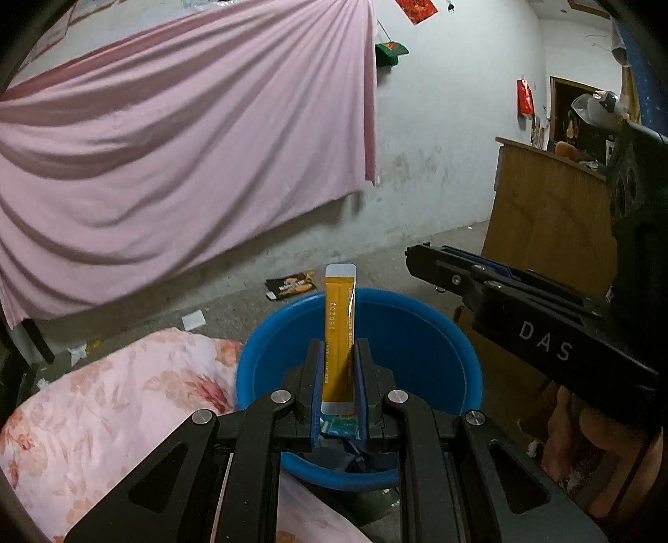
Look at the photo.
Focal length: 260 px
**How far is it from point (293,80) over to the orange stick sachet at (339,318)? Measure in cm. Write 'can't see it' for anything that's not in the picture.**
96.9 centimetres.

**which of point (152,256) and the blue basin at (418,330) does the camera see from farther away
Write 'can't see it' for anything that's not in the picture.**
Point (152,256).

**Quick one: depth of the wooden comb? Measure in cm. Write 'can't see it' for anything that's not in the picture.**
can't see it

